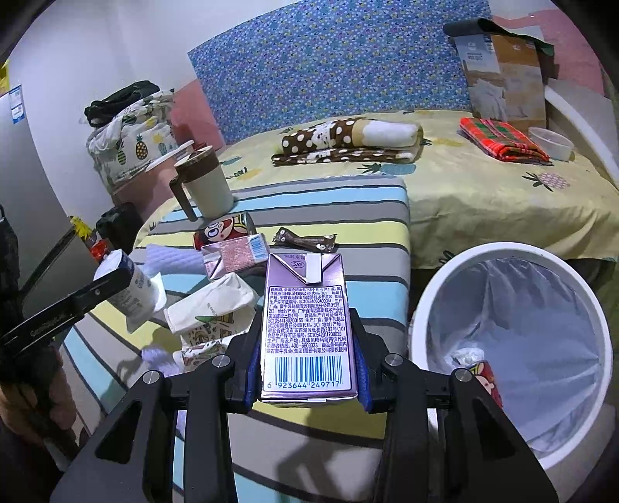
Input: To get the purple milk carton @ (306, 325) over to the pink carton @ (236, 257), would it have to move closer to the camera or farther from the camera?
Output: farther
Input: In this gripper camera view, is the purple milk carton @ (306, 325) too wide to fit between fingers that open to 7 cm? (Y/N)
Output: N
